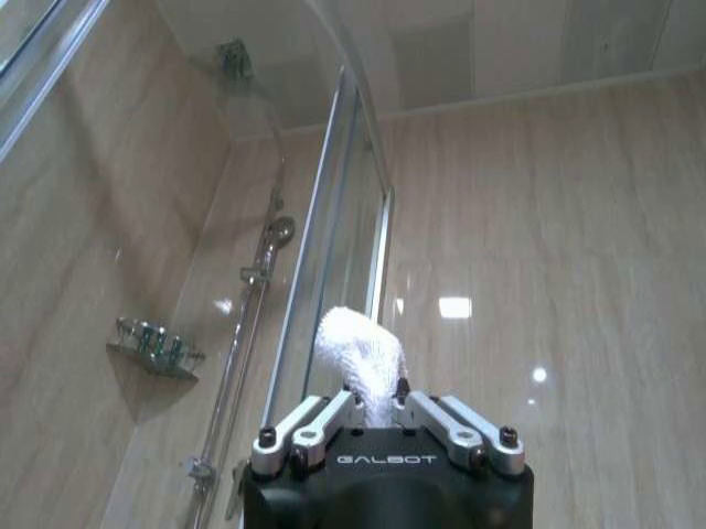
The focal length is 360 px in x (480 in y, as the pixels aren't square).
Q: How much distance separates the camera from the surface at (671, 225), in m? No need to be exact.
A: 1.04
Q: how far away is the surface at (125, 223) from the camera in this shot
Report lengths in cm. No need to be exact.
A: 126
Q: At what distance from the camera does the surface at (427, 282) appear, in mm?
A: 1194
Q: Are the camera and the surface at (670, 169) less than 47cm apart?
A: No
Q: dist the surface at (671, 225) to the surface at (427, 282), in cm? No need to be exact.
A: 71
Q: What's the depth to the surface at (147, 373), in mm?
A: 1329
